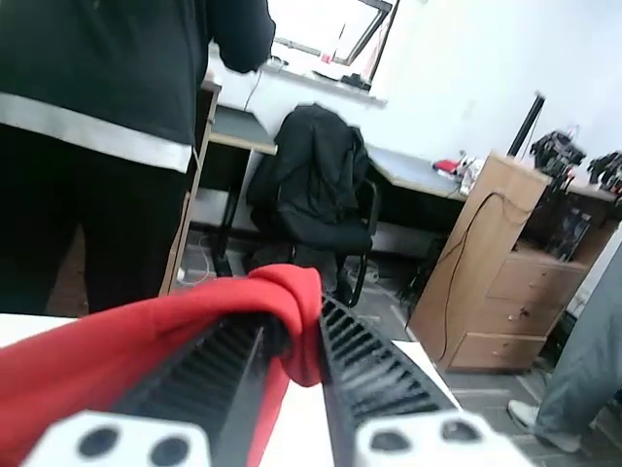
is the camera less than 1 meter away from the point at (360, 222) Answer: no
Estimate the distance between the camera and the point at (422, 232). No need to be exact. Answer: approx. 2.6 meters
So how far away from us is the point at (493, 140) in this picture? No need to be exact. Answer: approx. 2.5 meters
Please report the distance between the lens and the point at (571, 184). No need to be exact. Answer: approx. 1.8 meters
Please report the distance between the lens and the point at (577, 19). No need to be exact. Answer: approx. 2.3 meters
